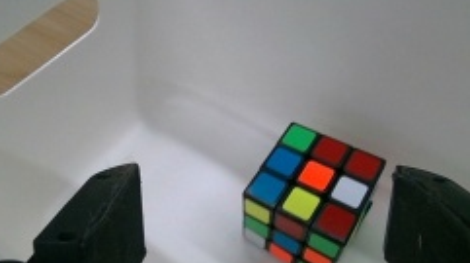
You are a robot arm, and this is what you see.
Measuring each object's horizontal distance from the right edge of the image, which is farther, the scrambled puzzle cube at (309,193) or the cut-out handle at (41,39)?
A: the cut-out handle B: the scrambled puzzle cube
-> A
To drag a selection box from the center of the cut-out handle to the center of the scrambled puzzle cube at (309,193) in top-origin pixel coordinates, would the y displacement be positive or negative?
A: positive B: negative
-> A
A puck slides from the cut-out handle horizontally toward the left border of the image. Will it go over the image's central vertical line?
A: yes B: no
-> B
Suppose both were swapped for identical balls at the same spots. Which ball would appear larger, the cut-out handle or the scrambled puzzle cube at (309,193)?
A: the scrambled puzzle cube B: the cut-out handle
-> A
If fog creeps into the image from the bottom edge, which of the scrambled puzzle cube at (309,193) or the cut-out handle is swallowed first?
A: the scrambled puzzle cube B: the cut-out handle
-> A
Scanning this image right to left, as in Arabic, would you reach the scrambled puzzle cube at (309,193) before or after the centre?
A: after B: before
-> B
